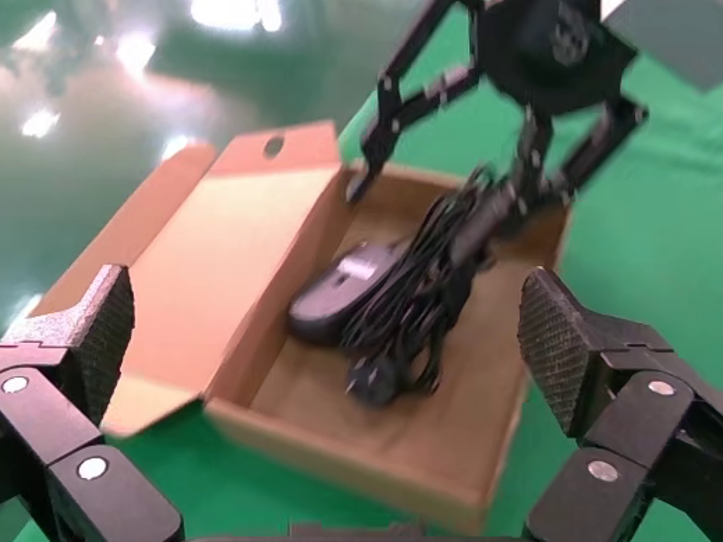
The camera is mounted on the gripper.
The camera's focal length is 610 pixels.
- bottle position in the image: no bottle in view
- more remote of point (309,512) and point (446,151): point (446,151)
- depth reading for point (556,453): 39.4 centimeters
